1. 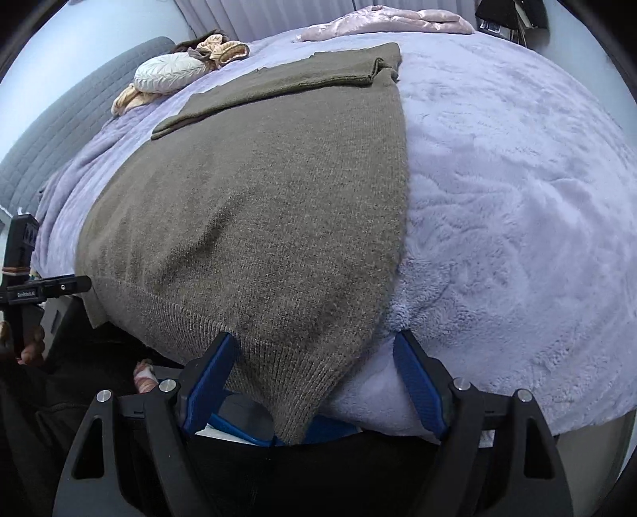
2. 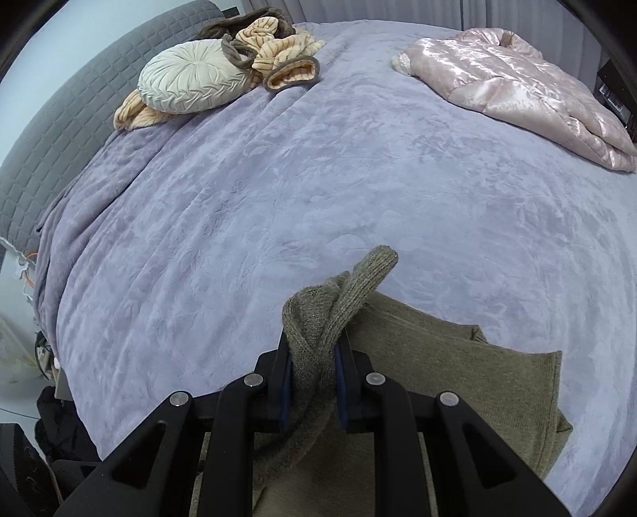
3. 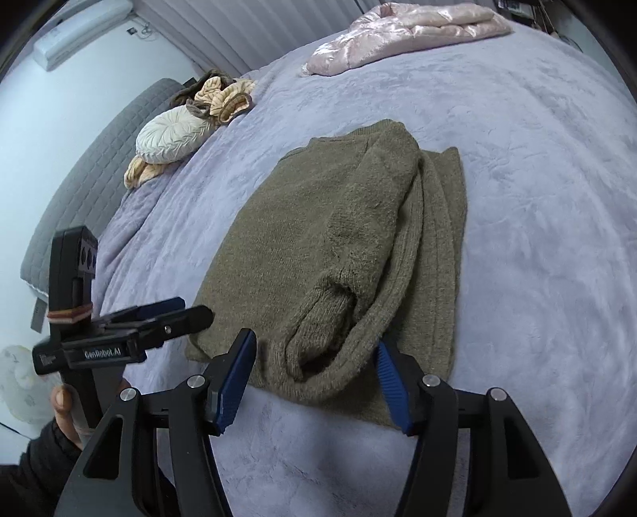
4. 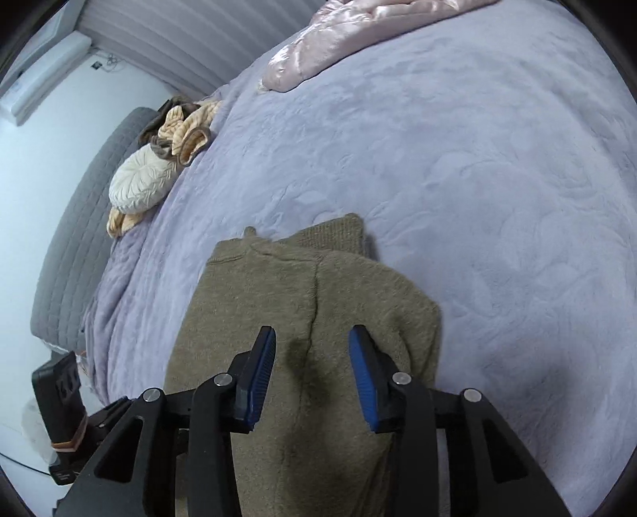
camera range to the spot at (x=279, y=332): 15 centimeters.
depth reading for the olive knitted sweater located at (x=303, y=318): 14 centimeters.
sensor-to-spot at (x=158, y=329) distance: 35 centimeters.
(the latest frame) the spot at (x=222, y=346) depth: 17 centimeters.
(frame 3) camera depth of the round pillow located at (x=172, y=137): 66 centimeters.
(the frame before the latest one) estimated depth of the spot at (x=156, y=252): 46 centimeters.
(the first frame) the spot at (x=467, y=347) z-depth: 8 centimeters.
